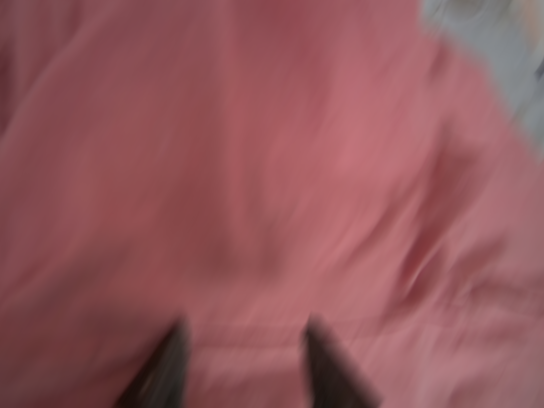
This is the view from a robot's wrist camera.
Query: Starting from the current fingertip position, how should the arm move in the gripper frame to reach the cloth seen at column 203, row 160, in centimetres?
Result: 1.5 cm to the left, then 5.9 cm up, then 2.6 cm forward
